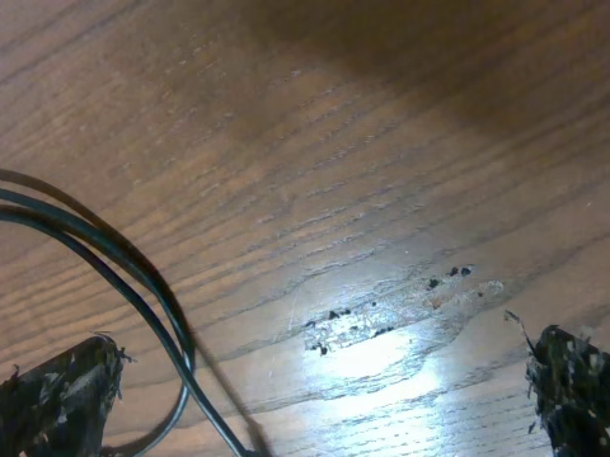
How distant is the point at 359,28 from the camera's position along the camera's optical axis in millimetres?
139

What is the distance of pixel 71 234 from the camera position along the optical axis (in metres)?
0.188

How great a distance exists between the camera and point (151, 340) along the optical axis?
194mm

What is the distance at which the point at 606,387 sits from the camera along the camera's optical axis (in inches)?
2.71

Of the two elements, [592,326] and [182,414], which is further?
[182,414]

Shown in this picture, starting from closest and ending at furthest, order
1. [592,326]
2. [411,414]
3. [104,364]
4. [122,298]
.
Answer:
[104,364], [592,326], [411,414], [122,298]

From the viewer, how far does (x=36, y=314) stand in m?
0.206

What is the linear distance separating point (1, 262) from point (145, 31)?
0.135m

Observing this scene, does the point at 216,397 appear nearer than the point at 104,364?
No

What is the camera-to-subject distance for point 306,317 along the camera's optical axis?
17.1 centimetres

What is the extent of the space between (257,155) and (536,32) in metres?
0.103

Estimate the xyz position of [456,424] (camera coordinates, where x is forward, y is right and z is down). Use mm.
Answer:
(168, 63, 81)

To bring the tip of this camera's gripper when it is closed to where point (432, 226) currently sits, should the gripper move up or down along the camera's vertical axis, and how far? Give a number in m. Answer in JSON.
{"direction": "up", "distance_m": 0.035}

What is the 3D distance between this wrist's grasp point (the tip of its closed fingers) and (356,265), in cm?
7.1

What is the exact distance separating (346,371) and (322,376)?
1.1cm

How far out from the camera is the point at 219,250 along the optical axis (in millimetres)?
173

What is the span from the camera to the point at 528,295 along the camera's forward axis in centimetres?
14.8

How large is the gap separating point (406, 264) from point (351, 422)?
0.077 meters

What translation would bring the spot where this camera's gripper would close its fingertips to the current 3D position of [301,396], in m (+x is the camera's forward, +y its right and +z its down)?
(0.087, -0.004, 0.040)

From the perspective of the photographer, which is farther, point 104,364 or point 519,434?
point 519,434

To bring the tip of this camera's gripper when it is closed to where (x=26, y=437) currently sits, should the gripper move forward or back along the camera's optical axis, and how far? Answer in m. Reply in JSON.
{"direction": "back", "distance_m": 0.030}

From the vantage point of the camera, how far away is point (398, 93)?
0.141m

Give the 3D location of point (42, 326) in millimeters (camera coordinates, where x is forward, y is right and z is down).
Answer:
(208, -131, 49)

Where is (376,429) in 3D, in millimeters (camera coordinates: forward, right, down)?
(177, 31, 87)

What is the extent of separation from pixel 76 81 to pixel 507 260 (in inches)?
7.18

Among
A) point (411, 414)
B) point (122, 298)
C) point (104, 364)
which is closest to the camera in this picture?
point (104, 364)

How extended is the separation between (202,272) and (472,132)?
120 mm
